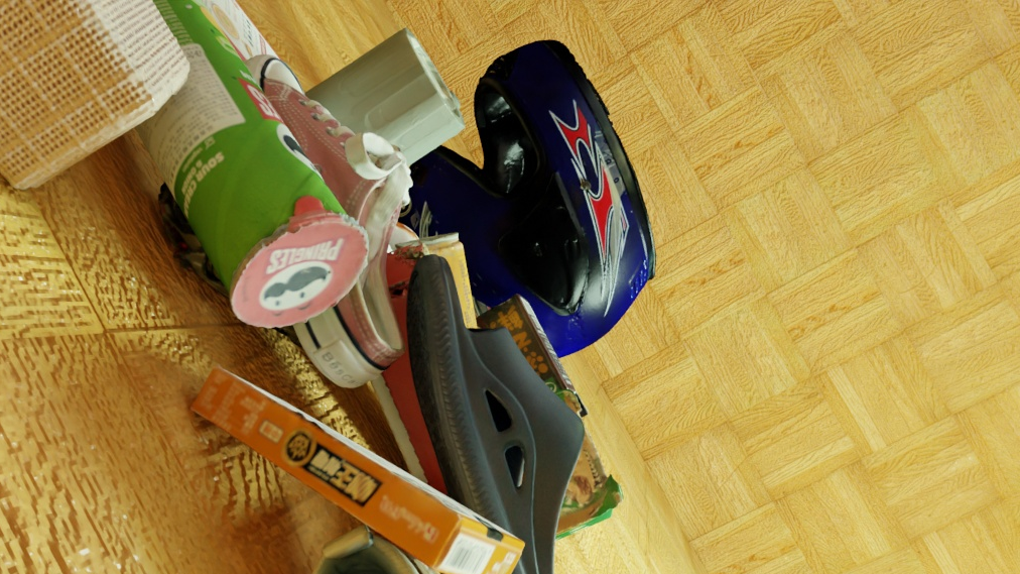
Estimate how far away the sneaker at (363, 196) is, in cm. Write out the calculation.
Edge pixels: (281, 61), (340, 386)
Physical size parallel to the image plane ≈ 19.4 cm
Size in the image = √((340 − 281)² + (386 − 61)²) = 330 px
Focal length ≈ 920 px
Depth = focal length × physical size / size in the image = 920 × 19.4 / 330 = 54.1 cm
